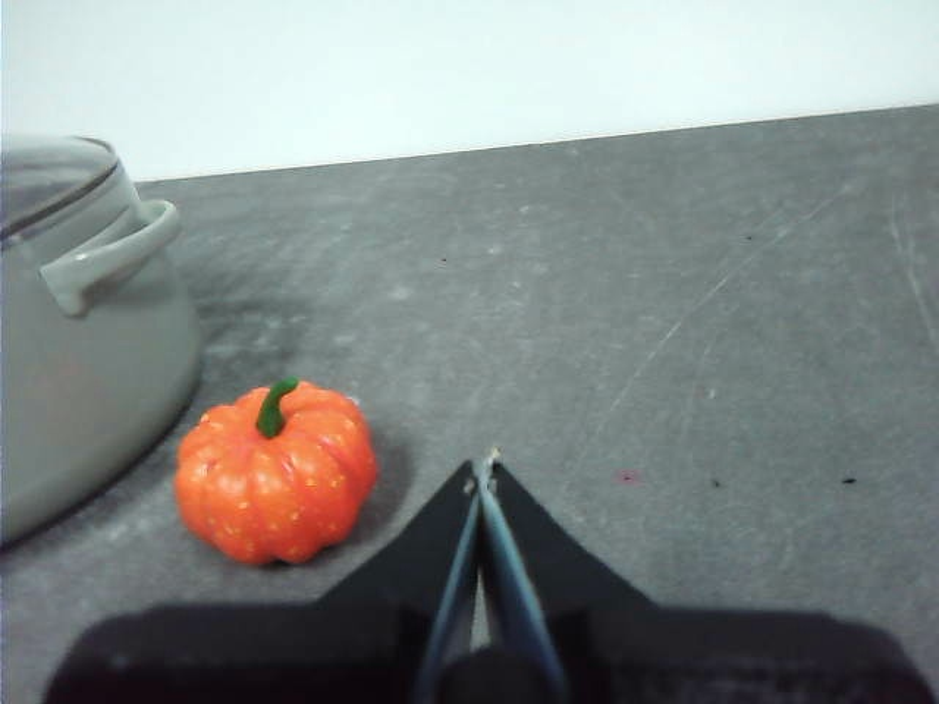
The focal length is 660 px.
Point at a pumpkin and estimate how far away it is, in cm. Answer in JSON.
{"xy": [279, 470], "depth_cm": 25.8}
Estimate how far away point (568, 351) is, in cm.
38.4
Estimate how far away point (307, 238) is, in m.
0.594
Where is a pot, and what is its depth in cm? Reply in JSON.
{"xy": [103, 345], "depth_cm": 30.2}
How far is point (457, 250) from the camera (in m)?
0.527
